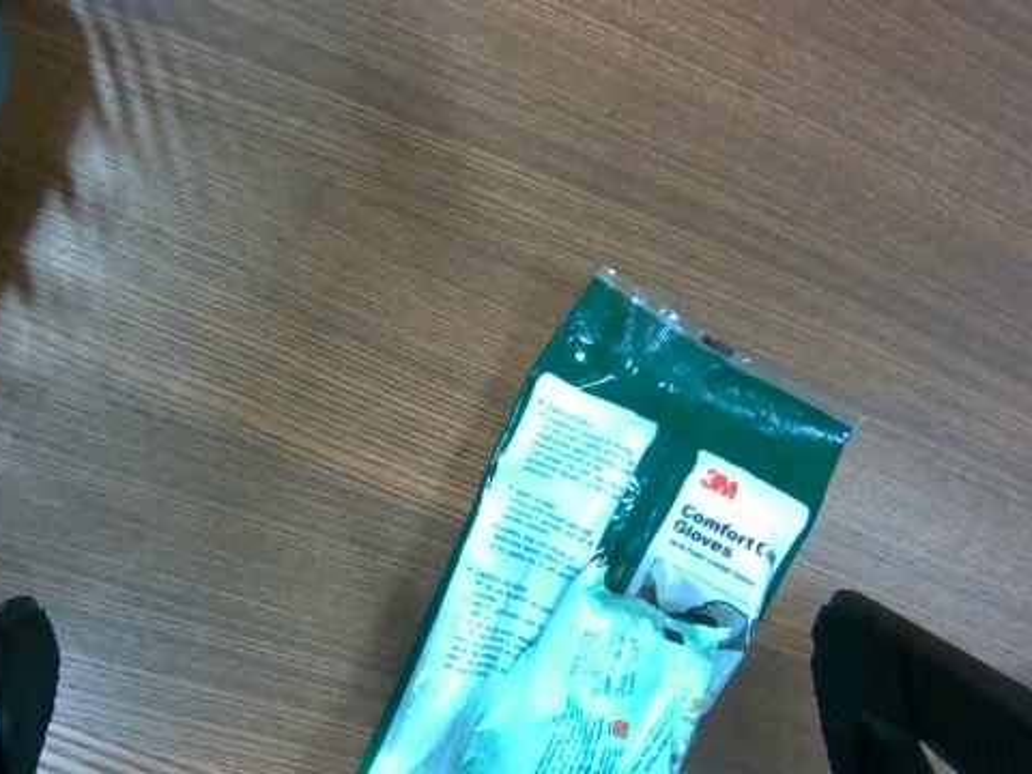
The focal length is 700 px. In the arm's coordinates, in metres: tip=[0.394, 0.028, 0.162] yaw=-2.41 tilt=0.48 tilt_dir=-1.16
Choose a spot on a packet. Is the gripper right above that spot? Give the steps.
Packet: pixel (661, 469)
Spot straight below the gripper: (373, 475)
Error right in the image ≈ 0.111 m
Error up in the image ≈ 0.004 m
Image right, in the arm's axes = (cos(yaw), sin(yaw)) = (cos(-2.41), sin(-2.41)) = (-0.744, -0.668)
Image up, in the arm's axes = (-sin(yaw), cos(yaw)) = (0.668, -0.744)
Move = error right × image right + error up × image up = 0.111 × (-0.744, -0.668) + 0.004 × (0.668, -0.744) = (-0.080, -0.077) m
Goal = tip + move = (0.394, 0.028) + (-0.080, -0.077) = (0.314, -0.049) m
Length of the move = √((-0.080)² + (-0.077)²) = 0.111 m
Lined up (within 0.02 m)? 0.111 ≥ 0.02, so no
